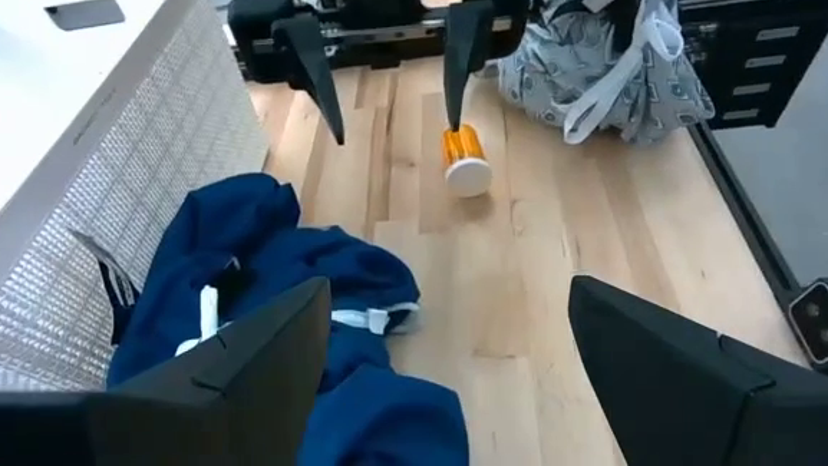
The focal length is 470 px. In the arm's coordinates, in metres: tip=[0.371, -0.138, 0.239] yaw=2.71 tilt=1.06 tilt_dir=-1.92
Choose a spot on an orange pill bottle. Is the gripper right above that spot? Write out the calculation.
Orange pill bottle: at (464, 161)
Going straight down, the gripper lands: below the image
Gap right in the image ≈ 0.008 m
Gap up in the image ≈ 0.268 m
Image right, in the arm's axes = (cos(yaw), sin(yaw)) = (cos(2.71), sin(2.71)) = (-0.908, 0.418)
Image up, in the arm's axes = (-sin(yaw), cos(yaw)) = (-0.418, -0.908)
Move = gap right × image right + gap up × image up = 0.008 × (-0.908, 0.418) + 0.268 × (-0.418, -0.908) = (-0.119, -0.240) m
Target = tip + move = (0.371, -0.138) + (-0.119, -0.240) = (0.252, -0.378) m
Distance to move = √((-0.119)² + (-0.240)²) = 0.268 m
Lined up (within 0.02 m)? 0.268 ≥ 0.02, so no
